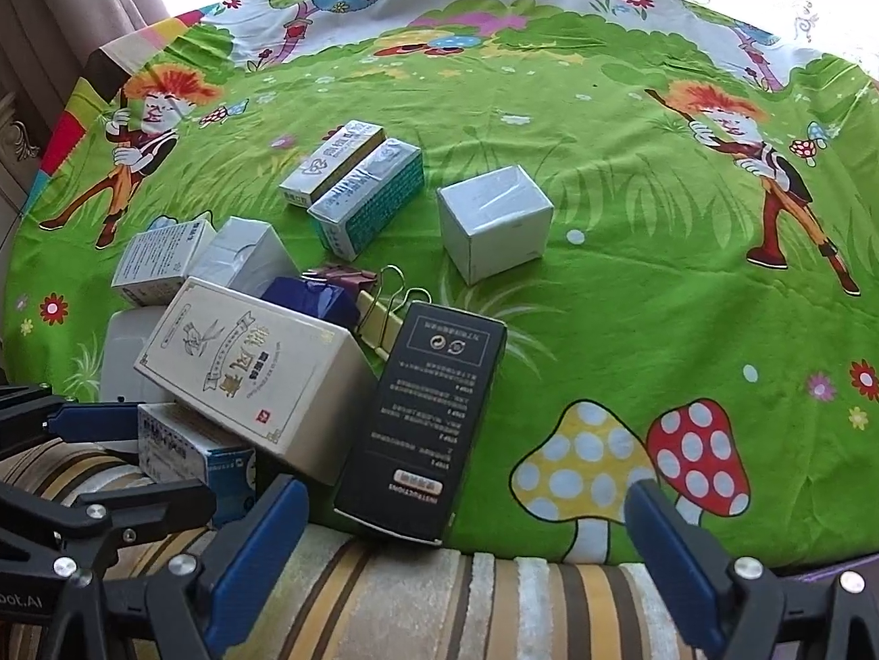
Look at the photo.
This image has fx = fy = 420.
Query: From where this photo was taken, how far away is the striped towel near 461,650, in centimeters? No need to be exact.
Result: around 10 centimeters
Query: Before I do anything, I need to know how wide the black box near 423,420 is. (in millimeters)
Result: around 38 millimeters
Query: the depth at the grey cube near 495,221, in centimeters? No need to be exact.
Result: around 17 centimeters
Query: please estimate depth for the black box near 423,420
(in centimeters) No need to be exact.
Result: around 14 centimeters
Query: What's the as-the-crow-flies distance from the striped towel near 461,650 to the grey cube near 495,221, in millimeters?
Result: around 161 millimeters
